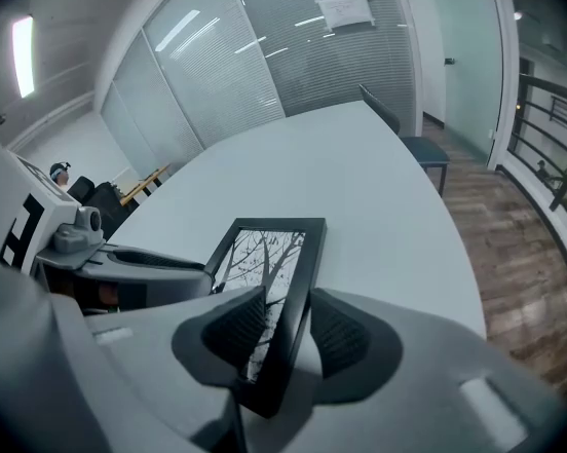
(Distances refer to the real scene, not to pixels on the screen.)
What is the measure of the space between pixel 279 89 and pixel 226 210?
4.337 feet

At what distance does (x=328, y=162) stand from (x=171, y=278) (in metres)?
0.276

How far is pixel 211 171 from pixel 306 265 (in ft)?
1.651

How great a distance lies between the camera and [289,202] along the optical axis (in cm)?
22.0

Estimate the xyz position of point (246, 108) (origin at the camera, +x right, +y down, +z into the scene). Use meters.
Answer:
(-0.353, -1.089, 1.189)

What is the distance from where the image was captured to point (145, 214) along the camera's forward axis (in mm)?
483

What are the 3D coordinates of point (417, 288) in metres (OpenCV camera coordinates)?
(0.102, 0.049, 0.094)

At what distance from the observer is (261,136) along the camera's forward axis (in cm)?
59.1

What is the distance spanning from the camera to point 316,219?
0.513 ft

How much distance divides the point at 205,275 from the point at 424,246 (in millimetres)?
197

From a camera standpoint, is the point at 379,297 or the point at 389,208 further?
the point at 389,208

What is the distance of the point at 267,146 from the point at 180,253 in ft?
1.280

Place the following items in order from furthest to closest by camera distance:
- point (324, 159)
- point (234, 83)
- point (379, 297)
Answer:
point (234, 83) → point (324, 159) → point (379, 297)

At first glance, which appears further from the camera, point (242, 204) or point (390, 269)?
point (242, 204)

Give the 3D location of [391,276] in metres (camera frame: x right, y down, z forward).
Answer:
(0.086, 0.042, 0.109)

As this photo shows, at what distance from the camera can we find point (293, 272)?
12.8 centimetres

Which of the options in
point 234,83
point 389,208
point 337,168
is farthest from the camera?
point 234,83

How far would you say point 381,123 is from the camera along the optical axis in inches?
12.03

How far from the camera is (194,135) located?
1538 millimetres

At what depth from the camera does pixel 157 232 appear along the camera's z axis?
32.3cm

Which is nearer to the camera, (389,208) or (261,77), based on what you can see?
(389,208)

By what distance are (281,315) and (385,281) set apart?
0.085 meters

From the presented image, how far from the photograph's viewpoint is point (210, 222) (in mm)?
262
